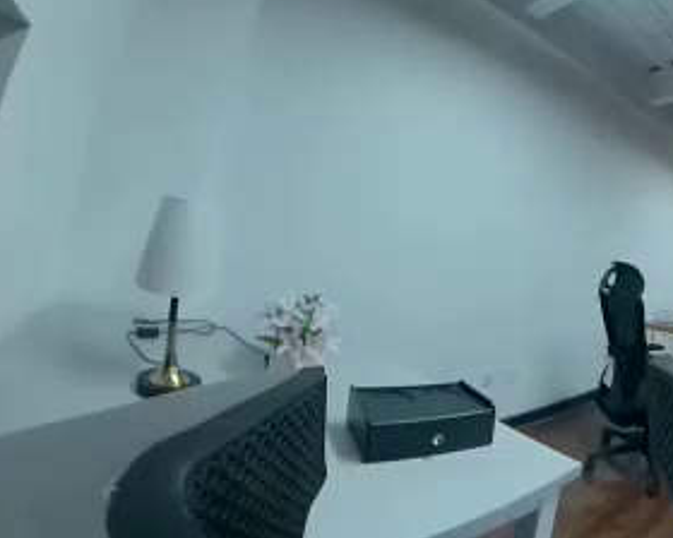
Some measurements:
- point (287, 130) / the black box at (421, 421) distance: 4 ft
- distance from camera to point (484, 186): 6 ft
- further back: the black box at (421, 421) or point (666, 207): point (666, 207)
